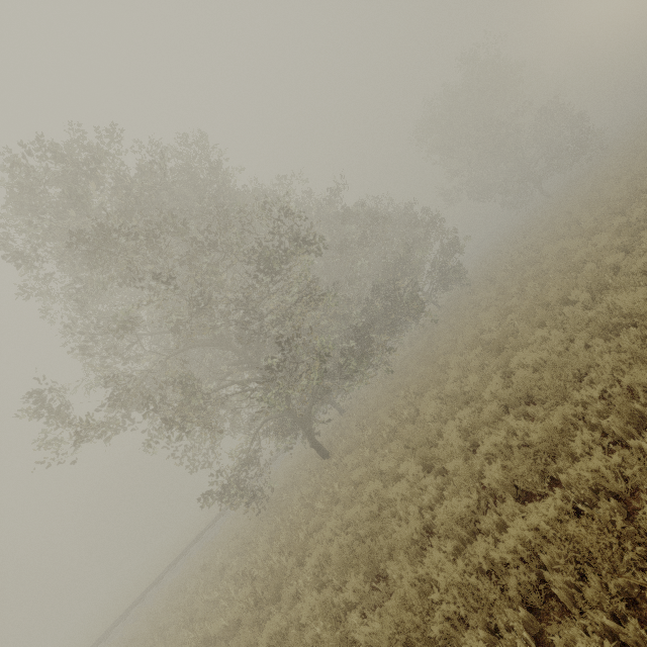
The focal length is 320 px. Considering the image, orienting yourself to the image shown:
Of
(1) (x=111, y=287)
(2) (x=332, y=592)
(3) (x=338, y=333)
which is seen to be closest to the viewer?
(2) (x=332, y=592)

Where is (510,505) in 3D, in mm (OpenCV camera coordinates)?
(2874, 2811, 4984)

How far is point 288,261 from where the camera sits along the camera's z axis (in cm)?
1248

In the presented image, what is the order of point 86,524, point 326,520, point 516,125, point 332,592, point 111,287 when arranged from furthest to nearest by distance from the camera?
1. point 86,524
2. point 516,125
3. point 111,287
4. point 326,520
5. point 332,592

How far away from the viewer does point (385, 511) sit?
7.72 meters

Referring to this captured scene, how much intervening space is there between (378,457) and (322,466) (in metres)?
4.80

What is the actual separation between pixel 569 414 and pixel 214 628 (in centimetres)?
1053

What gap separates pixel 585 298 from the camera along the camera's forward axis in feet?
29.2

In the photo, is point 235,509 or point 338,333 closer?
point 235,509

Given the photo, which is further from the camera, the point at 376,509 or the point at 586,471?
the point at 376,509

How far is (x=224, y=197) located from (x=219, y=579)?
56.6 feet

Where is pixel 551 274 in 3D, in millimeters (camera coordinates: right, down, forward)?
(9574, -2059, 13586)

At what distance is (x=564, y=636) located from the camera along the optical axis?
322 cm

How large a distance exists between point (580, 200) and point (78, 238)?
27.2 meters

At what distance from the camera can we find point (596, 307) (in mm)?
8281

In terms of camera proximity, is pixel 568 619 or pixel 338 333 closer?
pixel 568 619

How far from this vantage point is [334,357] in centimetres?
1898

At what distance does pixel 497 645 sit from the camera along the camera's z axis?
11.7ft
